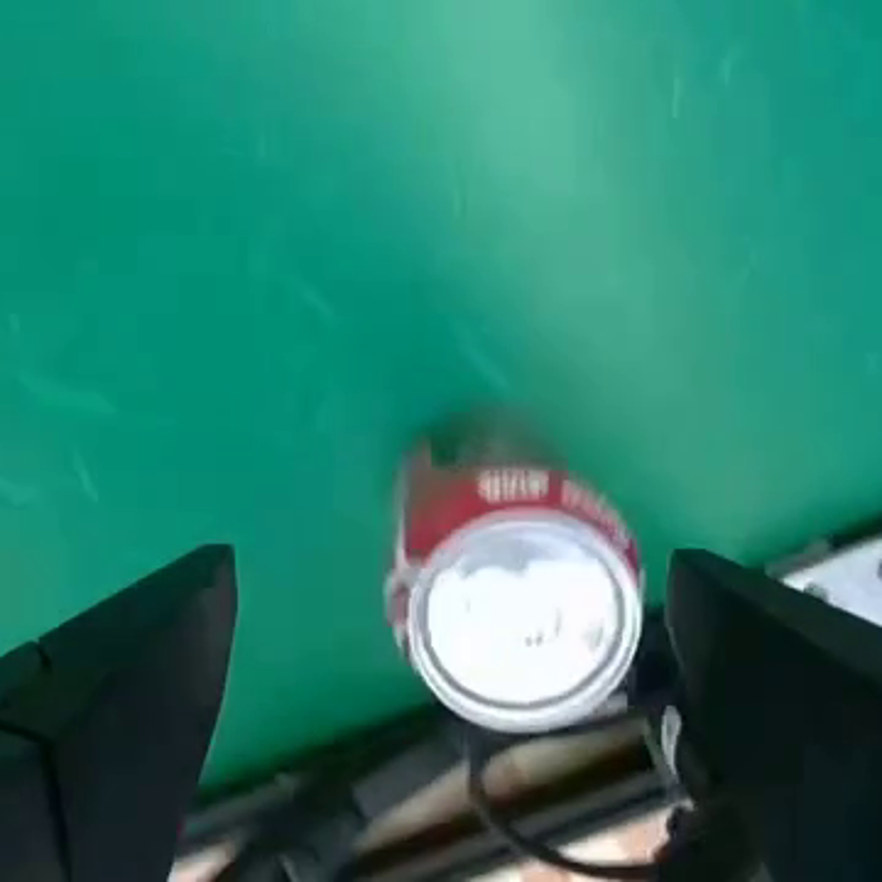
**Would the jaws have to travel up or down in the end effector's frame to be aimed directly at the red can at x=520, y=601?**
Down.

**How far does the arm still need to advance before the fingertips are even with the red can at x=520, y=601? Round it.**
About 7 centimetres.

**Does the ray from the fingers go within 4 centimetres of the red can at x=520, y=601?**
Nope.

